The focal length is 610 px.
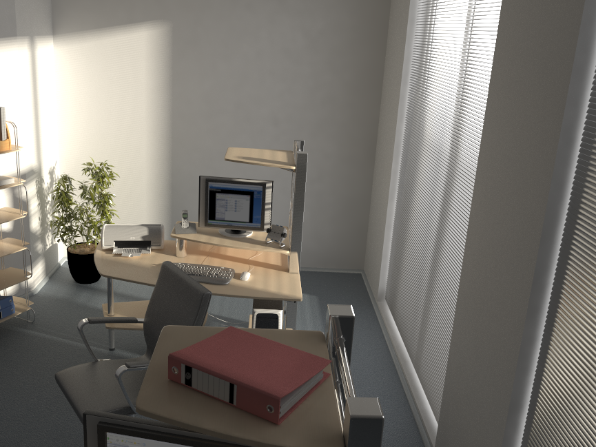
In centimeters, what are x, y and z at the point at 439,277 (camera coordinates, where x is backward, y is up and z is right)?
(-381, -34, 88)

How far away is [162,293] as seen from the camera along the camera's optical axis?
10.9ft

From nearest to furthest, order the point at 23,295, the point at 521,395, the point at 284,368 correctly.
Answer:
the point at 284,368 → the point at 521,395 → the point at 23,295

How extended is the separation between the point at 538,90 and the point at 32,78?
13.5ft

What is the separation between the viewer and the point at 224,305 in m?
5.31

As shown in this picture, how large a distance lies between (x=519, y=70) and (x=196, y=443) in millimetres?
1980

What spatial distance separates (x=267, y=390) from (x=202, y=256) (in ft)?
10.0

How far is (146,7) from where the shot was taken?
17.6 feet

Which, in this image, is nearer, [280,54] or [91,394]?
[91,394]

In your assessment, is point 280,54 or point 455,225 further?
point 280,54

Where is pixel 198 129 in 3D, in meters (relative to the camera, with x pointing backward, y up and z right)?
(-5.72, 0.89, -0.93)

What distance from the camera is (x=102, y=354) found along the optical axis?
442 cm

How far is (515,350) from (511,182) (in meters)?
0.71

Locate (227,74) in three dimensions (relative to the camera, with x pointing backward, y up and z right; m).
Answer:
(-5.58, 1.37, -0.65)

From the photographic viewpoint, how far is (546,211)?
2295 millimetres

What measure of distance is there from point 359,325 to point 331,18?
2.73 meters

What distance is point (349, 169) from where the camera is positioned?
5905 millimetres

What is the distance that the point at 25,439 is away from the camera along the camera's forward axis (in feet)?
11.5

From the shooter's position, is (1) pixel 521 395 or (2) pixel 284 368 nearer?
(2) pixel 284 368

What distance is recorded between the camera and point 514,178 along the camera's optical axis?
2593 millimetres

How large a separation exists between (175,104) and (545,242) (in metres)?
4.08

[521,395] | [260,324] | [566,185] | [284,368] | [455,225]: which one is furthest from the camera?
[260,324]

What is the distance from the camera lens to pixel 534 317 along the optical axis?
7.97 feet
